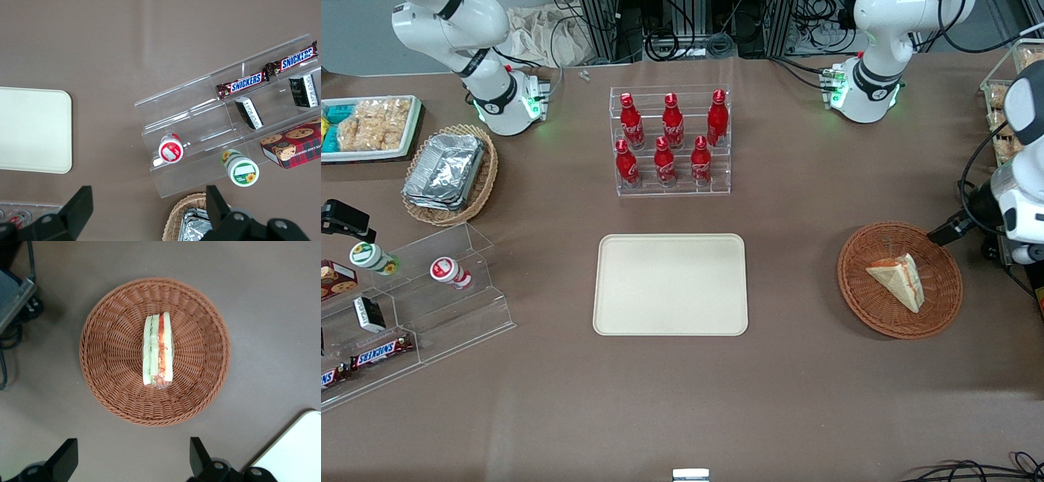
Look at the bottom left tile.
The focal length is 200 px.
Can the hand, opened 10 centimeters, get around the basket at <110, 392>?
nope

